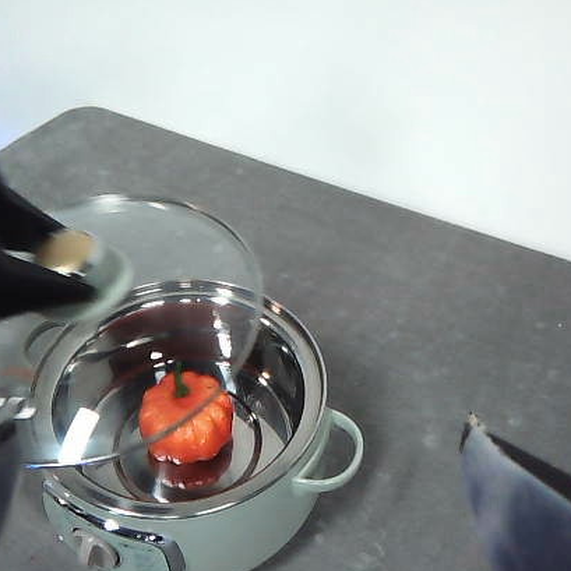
Q1. Test item: indicate whether the green stem is located left or right of the gripper.
1) left
2) right
A1. 1

Q2. Range to the green stem?
1) 914 mm
2) 545 mm
A2. 2

